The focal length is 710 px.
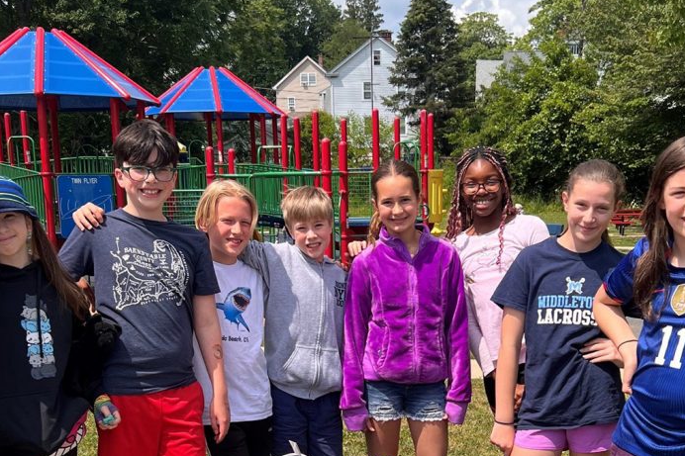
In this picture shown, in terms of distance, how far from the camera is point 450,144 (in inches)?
1664

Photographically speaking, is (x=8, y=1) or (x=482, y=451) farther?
(x=8, y=1)

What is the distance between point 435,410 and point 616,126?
2567 centimetres

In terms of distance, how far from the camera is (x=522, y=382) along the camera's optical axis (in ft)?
9.83

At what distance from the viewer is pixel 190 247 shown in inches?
115

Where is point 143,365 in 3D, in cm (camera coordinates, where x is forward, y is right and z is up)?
(276, -76, -53)

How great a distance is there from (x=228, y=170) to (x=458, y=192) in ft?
32.4

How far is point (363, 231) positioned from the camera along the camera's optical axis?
12.0 metres

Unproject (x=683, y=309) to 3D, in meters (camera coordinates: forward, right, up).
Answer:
(2.21, 1.09, -0.26)

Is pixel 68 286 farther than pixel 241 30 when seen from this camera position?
No

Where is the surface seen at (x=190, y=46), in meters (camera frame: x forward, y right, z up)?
(30.03, -6.19, 7.39)

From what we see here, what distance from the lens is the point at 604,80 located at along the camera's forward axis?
2836cm

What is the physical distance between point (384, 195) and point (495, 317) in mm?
739

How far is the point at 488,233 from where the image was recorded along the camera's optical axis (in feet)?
10.8

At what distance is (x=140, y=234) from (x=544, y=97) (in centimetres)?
2931

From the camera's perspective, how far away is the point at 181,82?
18.2 m

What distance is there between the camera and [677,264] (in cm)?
228

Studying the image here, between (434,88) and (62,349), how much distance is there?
48.8 meters

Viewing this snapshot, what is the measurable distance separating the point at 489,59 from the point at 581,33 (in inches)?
643

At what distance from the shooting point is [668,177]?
2282 mm

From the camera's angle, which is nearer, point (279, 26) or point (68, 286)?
point (68, 286)

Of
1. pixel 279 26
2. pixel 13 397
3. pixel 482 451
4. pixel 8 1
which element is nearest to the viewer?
pixel 13 397

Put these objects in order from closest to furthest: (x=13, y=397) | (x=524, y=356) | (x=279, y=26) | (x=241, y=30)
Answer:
1. (x=13, y=397)
2. (x=524, y=356)
3. (x=241, y=30)
4. (x=279, y=26)
